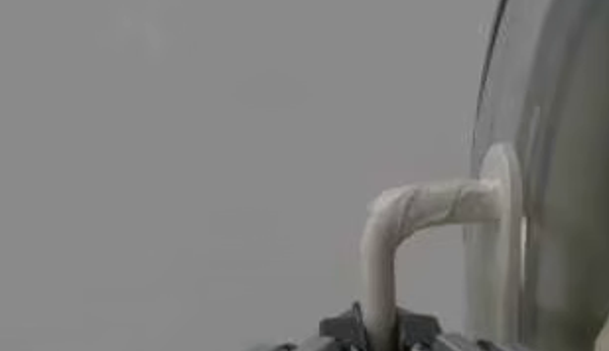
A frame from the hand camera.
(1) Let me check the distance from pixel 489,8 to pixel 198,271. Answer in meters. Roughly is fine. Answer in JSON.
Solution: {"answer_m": 0.32}
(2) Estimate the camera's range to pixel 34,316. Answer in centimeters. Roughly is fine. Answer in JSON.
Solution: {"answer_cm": 49}
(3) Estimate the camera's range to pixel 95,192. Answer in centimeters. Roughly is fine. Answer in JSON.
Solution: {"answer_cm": 50}
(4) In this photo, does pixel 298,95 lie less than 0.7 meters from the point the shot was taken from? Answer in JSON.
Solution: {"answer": true}
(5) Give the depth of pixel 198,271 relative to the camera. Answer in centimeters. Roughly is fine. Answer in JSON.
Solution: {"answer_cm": 50}
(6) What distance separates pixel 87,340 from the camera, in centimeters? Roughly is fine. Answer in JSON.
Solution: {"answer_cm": 49}
